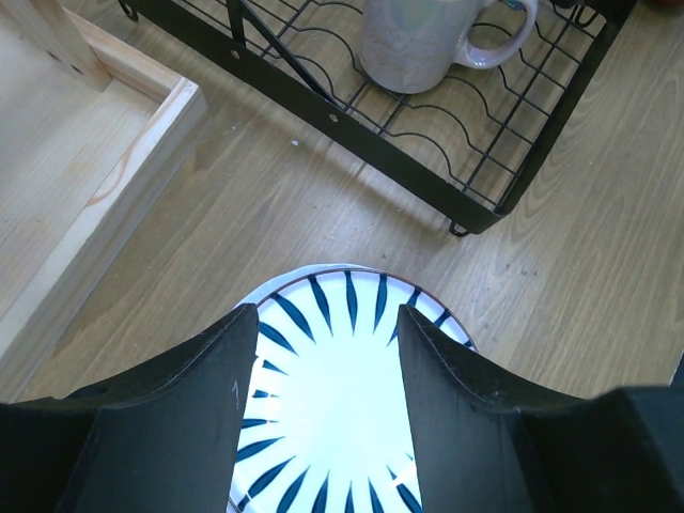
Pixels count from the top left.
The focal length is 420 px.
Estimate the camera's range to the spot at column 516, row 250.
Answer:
15.1 inches
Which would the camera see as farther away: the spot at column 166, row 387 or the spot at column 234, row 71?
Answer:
the spot at column 234, row 71
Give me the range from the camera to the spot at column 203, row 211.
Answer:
14.3 inches
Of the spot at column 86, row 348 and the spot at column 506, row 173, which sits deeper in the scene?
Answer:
the spot at column 506, row 173
